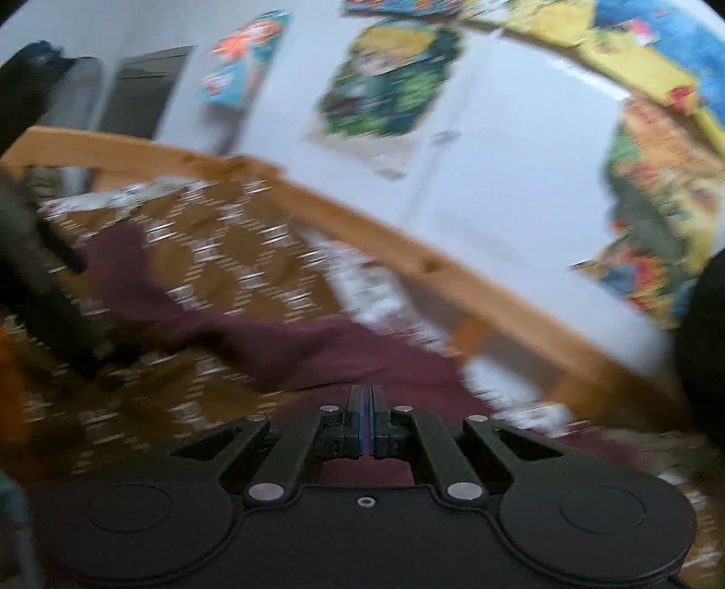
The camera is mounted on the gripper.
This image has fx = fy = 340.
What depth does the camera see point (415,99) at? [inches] 21.5
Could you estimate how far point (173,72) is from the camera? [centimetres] 93.3
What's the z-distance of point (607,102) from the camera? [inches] 15.5
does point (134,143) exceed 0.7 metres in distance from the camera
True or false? False
